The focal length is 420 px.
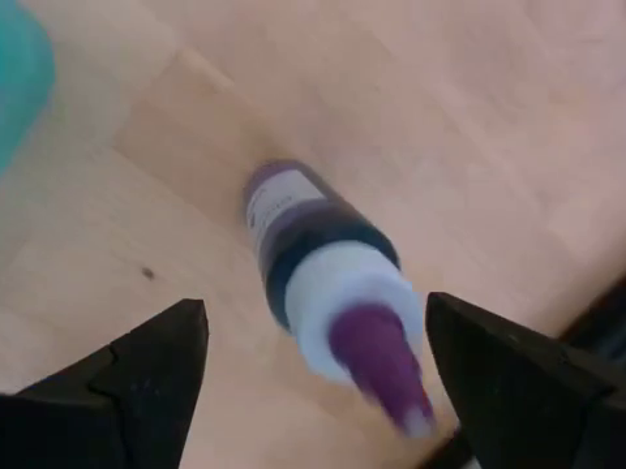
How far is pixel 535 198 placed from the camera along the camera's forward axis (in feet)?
0.674

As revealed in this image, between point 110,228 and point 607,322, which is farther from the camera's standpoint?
point 607,322

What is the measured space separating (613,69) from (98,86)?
21.0 cm

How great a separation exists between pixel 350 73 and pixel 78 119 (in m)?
0.102

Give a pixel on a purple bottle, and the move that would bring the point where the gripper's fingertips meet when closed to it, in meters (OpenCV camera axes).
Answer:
(314,248), offset (-0.001, -0.016, -0.010)

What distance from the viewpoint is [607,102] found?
19.5cm

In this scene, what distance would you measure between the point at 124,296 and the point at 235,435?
99mm

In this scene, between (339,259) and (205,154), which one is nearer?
(339,259)

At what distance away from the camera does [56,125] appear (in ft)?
0.470

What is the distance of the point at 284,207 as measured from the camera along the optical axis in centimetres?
12.2

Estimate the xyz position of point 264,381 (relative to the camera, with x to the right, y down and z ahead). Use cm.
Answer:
(-2.5, 7.3, 20.8)

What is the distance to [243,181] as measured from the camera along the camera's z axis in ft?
0.551

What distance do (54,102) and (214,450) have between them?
0.183 meters

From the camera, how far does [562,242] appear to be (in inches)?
8.65

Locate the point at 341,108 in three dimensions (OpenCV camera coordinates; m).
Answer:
(0.010, -0.049, 0.167)

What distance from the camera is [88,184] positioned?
0.154m

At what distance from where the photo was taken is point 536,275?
0.224 metres
